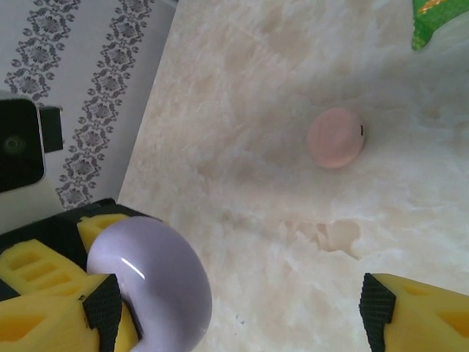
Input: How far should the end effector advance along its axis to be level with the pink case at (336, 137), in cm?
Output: 17.6 cm
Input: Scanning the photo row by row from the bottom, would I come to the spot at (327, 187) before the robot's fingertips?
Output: no
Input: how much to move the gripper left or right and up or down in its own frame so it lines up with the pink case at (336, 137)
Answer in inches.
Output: right: 2.9 in, down: 1.0 in
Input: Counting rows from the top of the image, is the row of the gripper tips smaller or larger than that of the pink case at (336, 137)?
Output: larger
